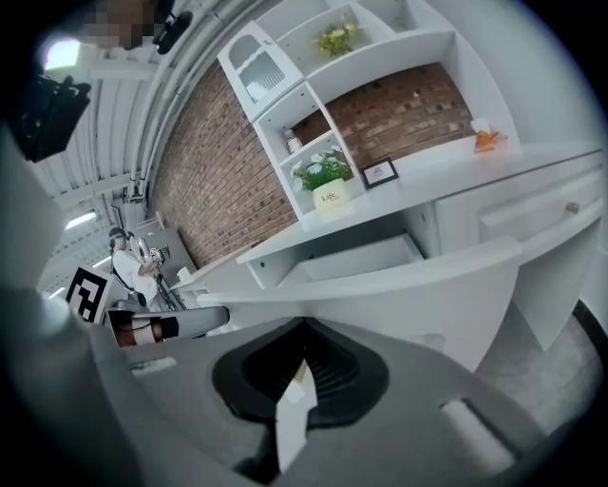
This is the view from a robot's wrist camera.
Depth difference? point <177, 200> vs. point <361, 250>. -> 45.0 inches
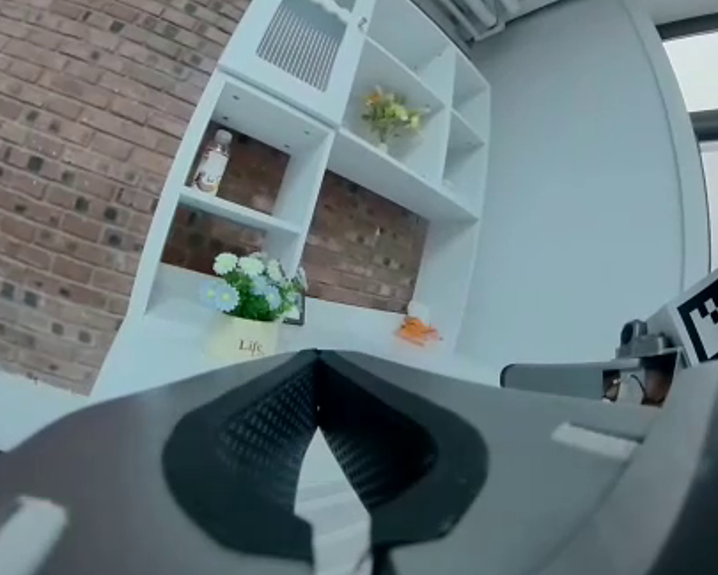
Depth difference? point <335, 233> vs. point <215, 77>. -> 24.3 inches
